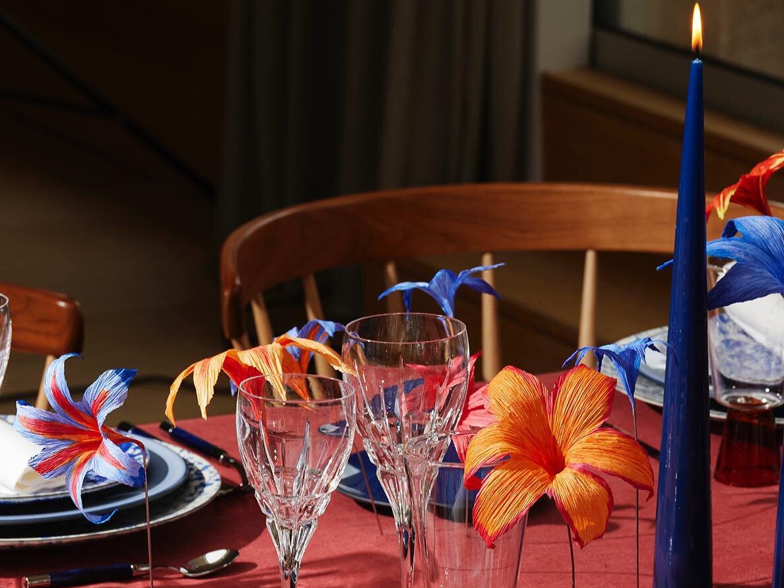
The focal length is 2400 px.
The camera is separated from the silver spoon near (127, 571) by 171.3 centimeters.
